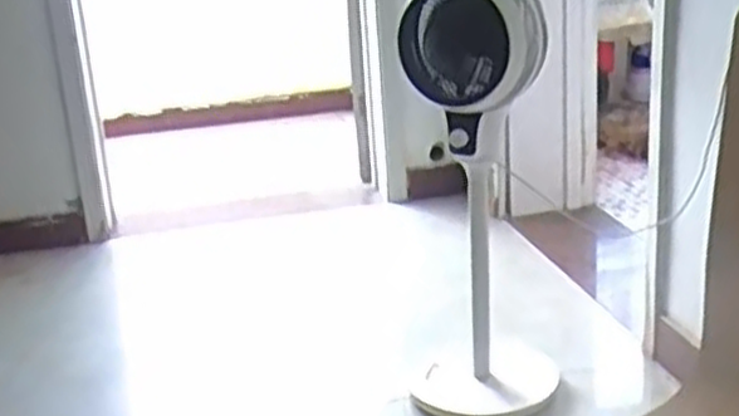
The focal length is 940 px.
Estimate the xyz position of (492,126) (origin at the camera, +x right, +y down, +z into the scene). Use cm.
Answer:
(18.5, -12.3, 142.6)

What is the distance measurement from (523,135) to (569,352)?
0.517 meters

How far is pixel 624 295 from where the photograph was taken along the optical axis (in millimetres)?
2189

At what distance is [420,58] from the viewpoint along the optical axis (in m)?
1.337

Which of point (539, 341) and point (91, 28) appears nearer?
point (91, 28)

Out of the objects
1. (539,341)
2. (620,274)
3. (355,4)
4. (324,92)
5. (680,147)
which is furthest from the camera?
(324,92)

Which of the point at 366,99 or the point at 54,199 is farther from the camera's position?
the point at 366,99

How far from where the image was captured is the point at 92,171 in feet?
5.292

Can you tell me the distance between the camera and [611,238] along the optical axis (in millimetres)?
2175

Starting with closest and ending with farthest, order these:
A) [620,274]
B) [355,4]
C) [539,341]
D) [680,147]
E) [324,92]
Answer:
[680,147]
[539,341]
[355,4]
[620,274]
[324,92]

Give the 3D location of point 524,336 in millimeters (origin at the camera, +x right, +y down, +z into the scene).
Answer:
(280, 231, 1709)

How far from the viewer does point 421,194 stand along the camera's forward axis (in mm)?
2182

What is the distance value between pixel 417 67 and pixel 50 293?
88.9 cm

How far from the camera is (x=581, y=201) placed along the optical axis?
219.3cm

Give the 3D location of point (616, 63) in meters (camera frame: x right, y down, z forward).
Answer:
(0.687, -0.402, 2.630)

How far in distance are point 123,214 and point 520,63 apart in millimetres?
1064

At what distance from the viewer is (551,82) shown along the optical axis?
79.54 inches

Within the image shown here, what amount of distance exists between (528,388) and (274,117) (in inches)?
40.19

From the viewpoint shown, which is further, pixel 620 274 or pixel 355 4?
pixel 620 274

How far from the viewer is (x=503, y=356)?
5.473 feet

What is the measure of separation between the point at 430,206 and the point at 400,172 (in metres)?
0.143

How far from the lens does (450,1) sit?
1.267 metres

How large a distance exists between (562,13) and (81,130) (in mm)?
1008
